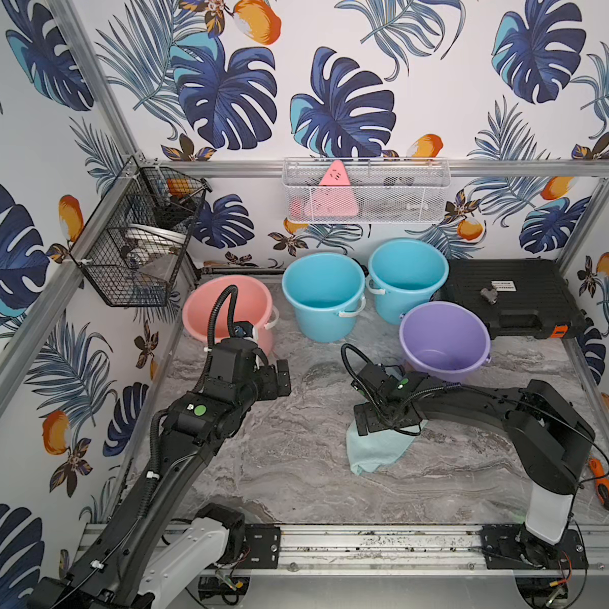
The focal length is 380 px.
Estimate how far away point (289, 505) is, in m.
0.816
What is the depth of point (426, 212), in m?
0.920
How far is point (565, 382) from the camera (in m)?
1.006
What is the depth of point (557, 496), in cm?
50.6
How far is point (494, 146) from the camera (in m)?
0.922
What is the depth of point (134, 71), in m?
0.795
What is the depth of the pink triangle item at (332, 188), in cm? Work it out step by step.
Endpoints: (332, 162), (332, 215)
Real span ≈ 12.5 cm
Span in pixels = 215 - 162 = 53 px
Depth = focal length × real span / span in pixels = 380 × 12.5 / 53 = 89.6 cm
